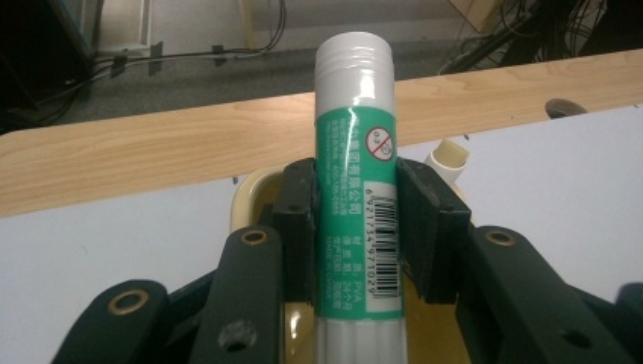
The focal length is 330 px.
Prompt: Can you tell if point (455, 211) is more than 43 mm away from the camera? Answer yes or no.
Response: Yes

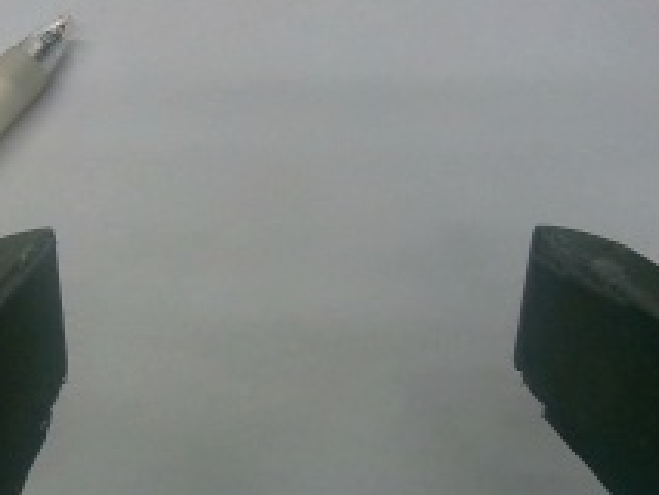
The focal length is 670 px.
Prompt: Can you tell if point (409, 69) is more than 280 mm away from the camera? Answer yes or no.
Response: No

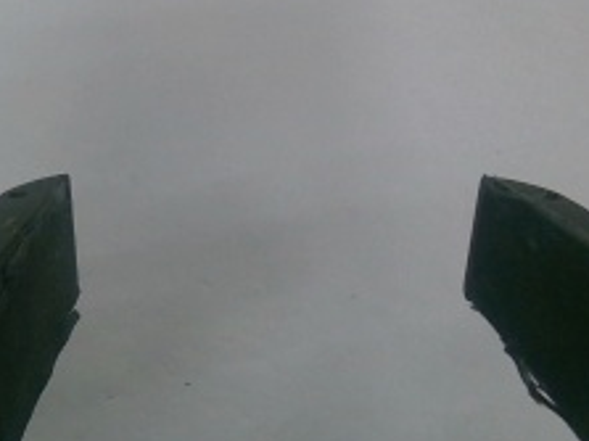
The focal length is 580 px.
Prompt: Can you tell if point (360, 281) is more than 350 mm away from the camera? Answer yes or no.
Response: No

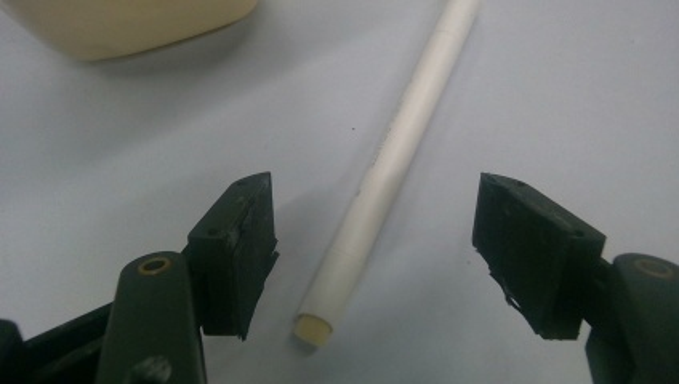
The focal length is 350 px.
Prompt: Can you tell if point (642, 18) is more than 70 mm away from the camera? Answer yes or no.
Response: Yes

